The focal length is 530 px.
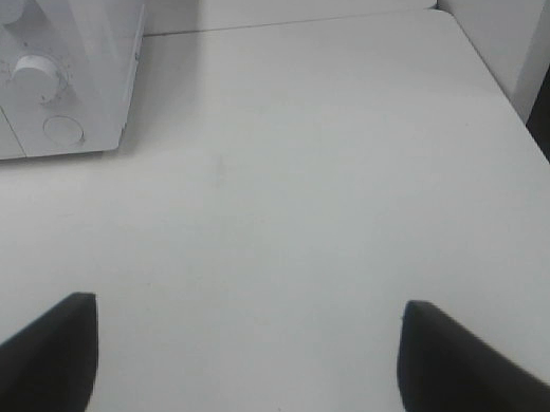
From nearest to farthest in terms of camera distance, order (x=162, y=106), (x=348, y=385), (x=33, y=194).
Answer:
(x=348, y=385) < (x=33, y=194) < (x=162, y=106)

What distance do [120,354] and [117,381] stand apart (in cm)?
2.2

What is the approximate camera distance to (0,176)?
1.712ft

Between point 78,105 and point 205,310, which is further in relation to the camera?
point 78,105

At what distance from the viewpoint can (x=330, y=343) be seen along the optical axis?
38.4 cm

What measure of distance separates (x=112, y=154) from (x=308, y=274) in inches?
9.79

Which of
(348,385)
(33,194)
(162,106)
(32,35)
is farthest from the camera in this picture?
(162,106)

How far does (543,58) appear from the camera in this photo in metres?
0.546

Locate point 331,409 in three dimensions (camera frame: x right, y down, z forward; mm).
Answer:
(37, 133, 352)

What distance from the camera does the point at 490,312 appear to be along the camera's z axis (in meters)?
0.396

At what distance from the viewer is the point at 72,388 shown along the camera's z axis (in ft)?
0.318

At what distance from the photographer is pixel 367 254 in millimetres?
437

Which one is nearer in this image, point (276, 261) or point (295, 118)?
point (276, 261)

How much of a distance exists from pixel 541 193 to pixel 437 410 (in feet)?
1.366

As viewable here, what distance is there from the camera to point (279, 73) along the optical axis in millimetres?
623

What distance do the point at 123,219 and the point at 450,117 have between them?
0.342 metres

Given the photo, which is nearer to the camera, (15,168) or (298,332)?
(298,332)

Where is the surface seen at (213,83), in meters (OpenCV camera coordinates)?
(-0.073, -0.143, 0.615)

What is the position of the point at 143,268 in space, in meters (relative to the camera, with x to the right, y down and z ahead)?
(-0.110, 0.052, 0.437)

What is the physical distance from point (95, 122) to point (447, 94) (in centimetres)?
36.9

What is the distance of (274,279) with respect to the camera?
424 millimetres

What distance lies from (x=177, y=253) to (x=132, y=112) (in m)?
0.214

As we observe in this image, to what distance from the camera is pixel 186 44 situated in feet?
2.225
